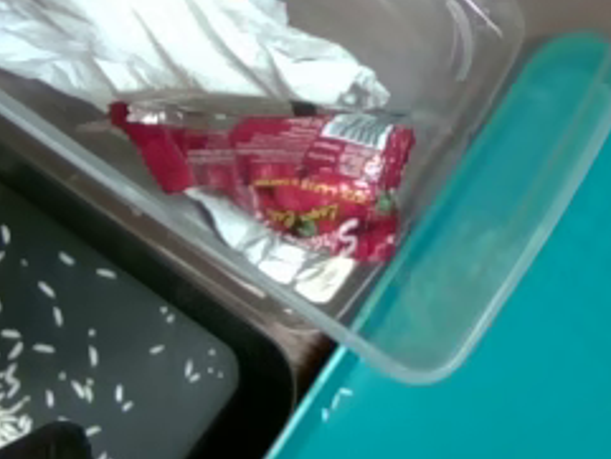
Depth comparison between point <178, 135> and point <358, 330>: which is farther?
[1] point <178, 135>
[2] point <358, 330>
[2] point <358, 330>
is point <346, 3> behind the red-and-white wrapper near <277, 171> depth-wise
[1] No
[2] Yes
[2] Yes
Which sits closer to the camera, point <599, 125> or point <295, 265>, in this frame?
[1] point <599, 125>
[2] point <295, 265>
[1] point <599, 125>
How far does the camera sit from point <290, 224>?
[1] 0.661 m
[2] 1.381 m
[3] 0.316 m
[4] 2.886 m
[3] 0.316 m
